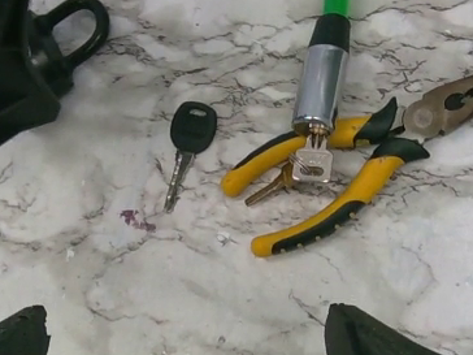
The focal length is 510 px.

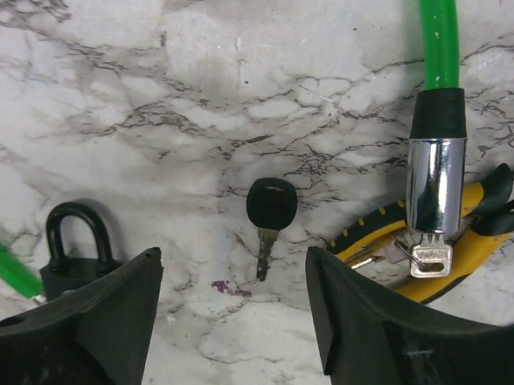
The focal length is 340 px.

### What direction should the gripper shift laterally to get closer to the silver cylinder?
right

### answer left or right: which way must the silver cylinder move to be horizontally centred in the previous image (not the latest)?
left

